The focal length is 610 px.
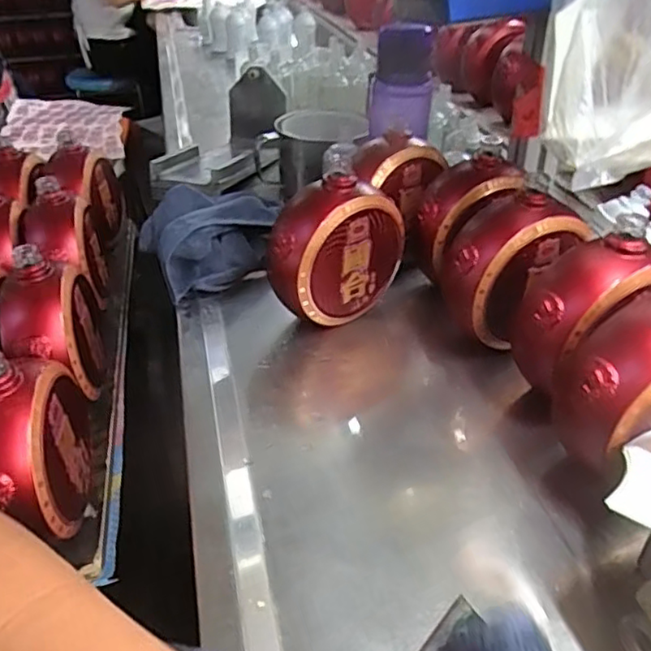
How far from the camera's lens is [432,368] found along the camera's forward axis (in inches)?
26.21

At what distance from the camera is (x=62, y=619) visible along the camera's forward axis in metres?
0.22

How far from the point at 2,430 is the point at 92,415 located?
0.19 meters

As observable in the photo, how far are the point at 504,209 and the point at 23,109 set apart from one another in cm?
180.2

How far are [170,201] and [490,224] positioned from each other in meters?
0.33

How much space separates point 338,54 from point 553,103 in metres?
0.72

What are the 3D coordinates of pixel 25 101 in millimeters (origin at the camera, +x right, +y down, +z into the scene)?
(-915, -682, 1865)

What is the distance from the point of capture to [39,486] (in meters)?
0.41

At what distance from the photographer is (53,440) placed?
1.418 ft

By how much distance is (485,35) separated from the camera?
1.09 metres

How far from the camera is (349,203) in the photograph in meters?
0.53

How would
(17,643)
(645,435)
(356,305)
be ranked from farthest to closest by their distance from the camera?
(356,305), (645,435), (17,643)

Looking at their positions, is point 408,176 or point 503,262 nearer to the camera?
point 503,262

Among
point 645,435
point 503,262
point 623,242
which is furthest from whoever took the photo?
point 503,262

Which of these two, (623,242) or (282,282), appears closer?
(623,242)

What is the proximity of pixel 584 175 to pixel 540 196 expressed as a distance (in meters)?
0.07

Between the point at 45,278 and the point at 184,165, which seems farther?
the point at 184,165

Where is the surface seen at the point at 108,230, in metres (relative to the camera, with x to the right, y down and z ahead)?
(-0.291, -0.127, 0.818)

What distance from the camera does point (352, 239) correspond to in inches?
21.67

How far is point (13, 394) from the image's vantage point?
41.2 cm

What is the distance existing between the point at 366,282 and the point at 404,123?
209 mm

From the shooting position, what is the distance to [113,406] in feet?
1.95

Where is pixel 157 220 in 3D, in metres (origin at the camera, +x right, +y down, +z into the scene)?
(-0.174, -0.109, 0.633)
